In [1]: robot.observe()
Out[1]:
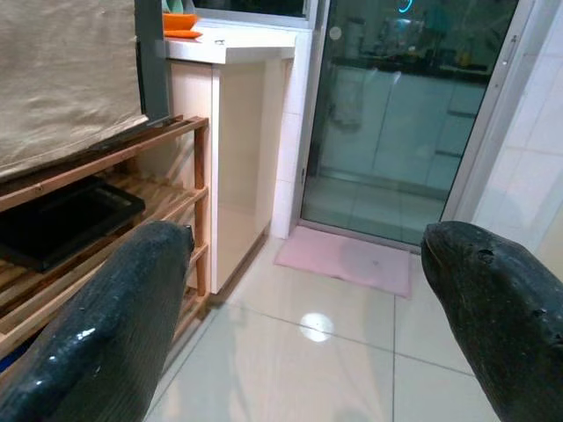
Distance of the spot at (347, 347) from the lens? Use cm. It's about 105 cm away.
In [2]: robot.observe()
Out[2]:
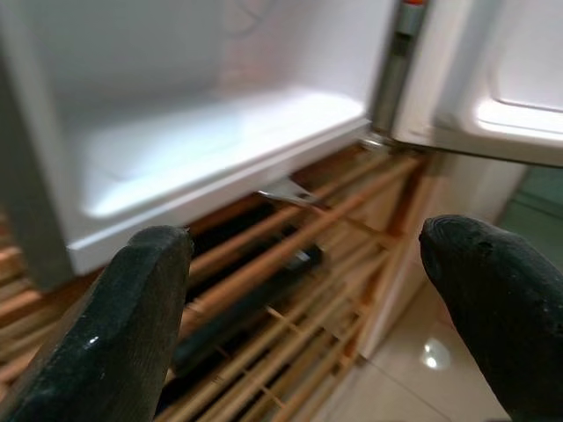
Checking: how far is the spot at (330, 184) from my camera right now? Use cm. Roughly 39 cm.
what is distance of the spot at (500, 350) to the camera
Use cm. It's 7 cm away.
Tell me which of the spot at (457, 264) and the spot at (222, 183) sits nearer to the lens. The spot at (457, 264) is the nearer one.
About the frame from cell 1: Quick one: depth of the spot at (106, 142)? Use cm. Looks like 56 cm.
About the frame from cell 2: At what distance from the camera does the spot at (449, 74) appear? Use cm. It's about 38 cm away.
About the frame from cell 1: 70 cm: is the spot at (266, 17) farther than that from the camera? Yes.
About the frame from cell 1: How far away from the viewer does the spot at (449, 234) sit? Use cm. Roughly 9 cm.
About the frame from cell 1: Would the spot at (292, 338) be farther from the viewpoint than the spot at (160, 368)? Yes.
